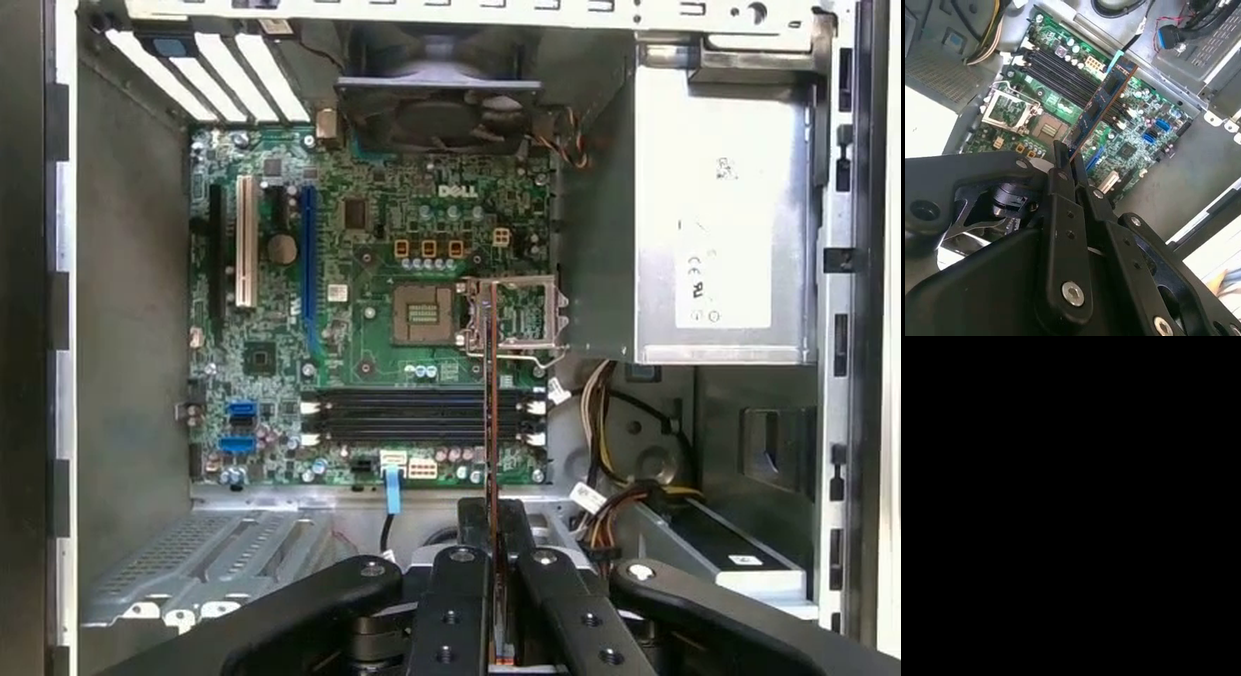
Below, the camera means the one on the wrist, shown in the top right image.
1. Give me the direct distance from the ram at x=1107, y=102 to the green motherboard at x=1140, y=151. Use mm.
Just about 273 mm.
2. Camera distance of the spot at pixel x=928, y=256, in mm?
67 mm.
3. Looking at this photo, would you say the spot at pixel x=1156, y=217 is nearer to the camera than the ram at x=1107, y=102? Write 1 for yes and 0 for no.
0
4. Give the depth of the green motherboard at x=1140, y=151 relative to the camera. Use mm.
Around 403 mm.
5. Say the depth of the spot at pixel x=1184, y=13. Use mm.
Maybe 323 mm.
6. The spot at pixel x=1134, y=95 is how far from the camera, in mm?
Looks like 359 mm.
